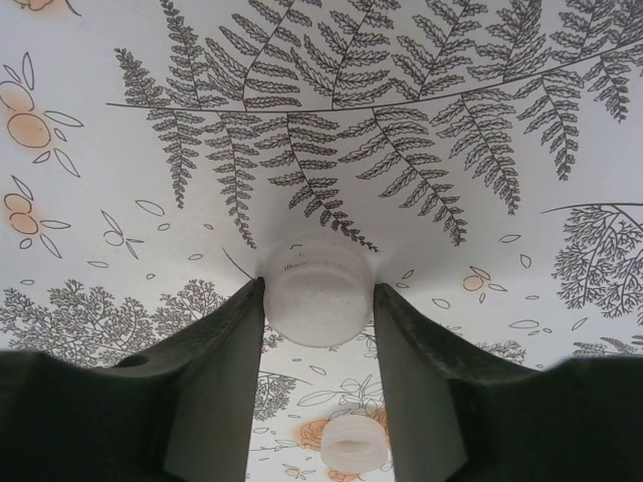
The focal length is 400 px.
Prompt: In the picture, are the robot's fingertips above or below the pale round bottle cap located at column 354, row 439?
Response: above

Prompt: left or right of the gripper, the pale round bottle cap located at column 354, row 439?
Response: right

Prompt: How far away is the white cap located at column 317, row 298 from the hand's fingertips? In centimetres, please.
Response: 1.3

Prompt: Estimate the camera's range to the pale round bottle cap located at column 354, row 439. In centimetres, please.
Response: 20.3

